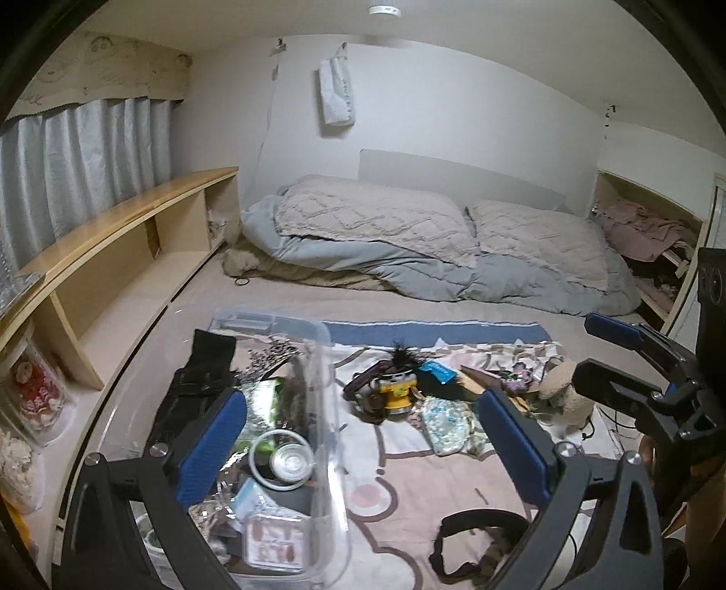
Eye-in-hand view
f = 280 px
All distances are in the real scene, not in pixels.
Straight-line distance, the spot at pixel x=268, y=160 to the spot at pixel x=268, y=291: 26.4 inches.
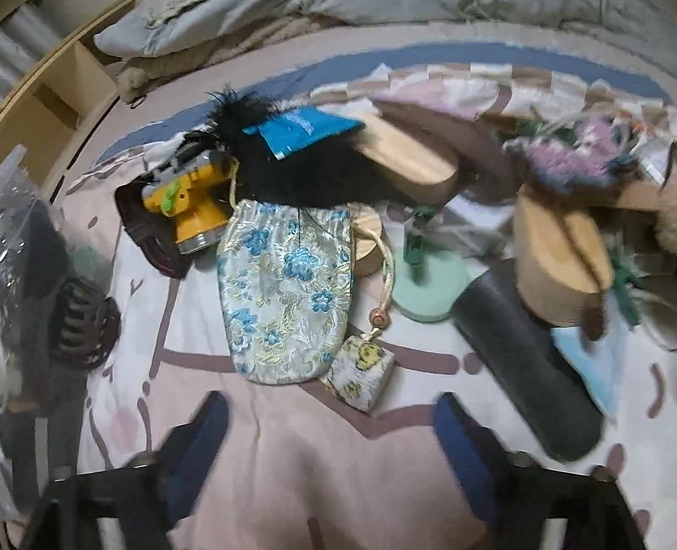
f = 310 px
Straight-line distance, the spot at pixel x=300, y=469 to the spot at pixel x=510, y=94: 12.5 inches.
